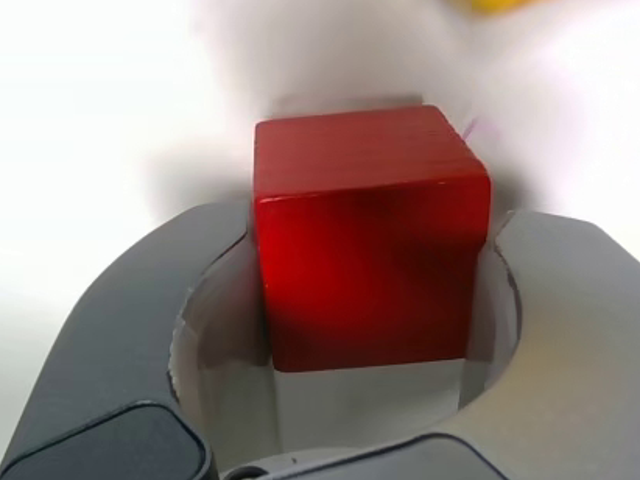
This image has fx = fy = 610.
Operator: How wide is the red cube from the gripper's point of view? Roughly is fine. Reply in plain English.
Robot: The width across the red cube works out to 4 cm.
Operator: Find the distance between the red cube and the camera. Roughly is fine. Reply in plain English.
Robot: Relative to the camera, the red cube sits at a depth of 10 cm.
